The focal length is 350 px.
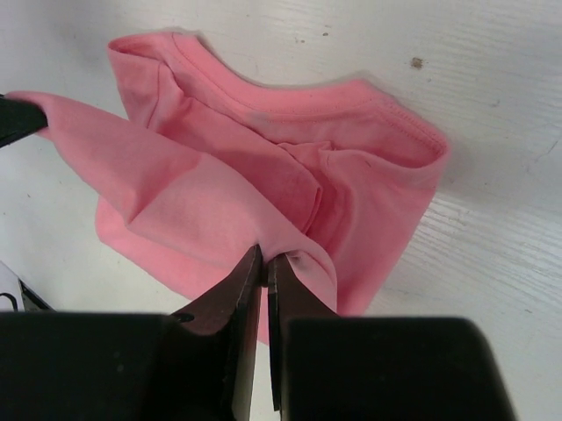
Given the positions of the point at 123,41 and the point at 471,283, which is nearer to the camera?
the point at 471,283

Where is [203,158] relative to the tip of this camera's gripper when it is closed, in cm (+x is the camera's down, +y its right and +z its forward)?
(-4.9, -3.8, 4.7)

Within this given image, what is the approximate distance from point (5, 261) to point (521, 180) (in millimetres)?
789

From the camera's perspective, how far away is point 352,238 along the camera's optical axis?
0.223m

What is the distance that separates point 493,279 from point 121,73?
302 mm

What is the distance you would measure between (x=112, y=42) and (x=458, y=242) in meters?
0.294

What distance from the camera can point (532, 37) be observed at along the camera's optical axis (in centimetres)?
15.1

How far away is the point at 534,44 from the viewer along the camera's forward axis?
15.1 cm

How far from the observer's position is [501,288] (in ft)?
0.628

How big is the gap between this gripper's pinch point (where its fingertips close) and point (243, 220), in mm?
20

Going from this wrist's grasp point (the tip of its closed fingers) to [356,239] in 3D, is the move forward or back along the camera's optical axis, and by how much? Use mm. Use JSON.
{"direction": "forward", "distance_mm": 73}

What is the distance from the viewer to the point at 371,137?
0.201 metres

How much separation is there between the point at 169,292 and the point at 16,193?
0.327 meters

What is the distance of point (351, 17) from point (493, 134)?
97 millimetres

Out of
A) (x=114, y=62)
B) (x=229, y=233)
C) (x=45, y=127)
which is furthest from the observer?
(x=114, y=62)

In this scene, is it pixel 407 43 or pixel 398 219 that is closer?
pixel 407 43

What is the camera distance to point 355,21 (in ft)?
0.613

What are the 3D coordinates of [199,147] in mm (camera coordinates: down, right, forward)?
(-52, -62, 262)

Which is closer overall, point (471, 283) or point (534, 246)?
point (534, 246)

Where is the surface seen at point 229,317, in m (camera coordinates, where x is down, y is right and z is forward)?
(0.022, -0.011, 0.075)

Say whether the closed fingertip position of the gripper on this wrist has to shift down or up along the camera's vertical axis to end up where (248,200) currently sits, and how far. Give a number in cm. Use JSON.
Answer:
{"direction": "up", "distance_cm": 2.4}

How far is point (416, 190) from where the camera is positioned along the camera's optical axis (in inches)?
7.68

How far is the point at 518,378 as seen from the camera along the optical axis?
7.97 inches

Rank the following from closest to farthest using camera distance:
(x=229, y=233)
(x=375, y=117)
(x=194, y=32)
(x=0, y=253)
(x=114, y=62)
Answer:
(x=229, y=233) → (x=375, y=117) → (x=194, y=32) → (x=114, y=62) → (x=0, y=253)

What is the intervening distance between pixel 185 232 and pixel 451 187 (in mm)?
148

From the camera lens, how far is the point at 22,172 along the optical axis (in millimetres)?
472

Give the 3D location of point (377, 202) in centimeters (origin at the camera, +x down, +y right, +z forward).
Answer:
(-0.8, 5.8, 20.9)
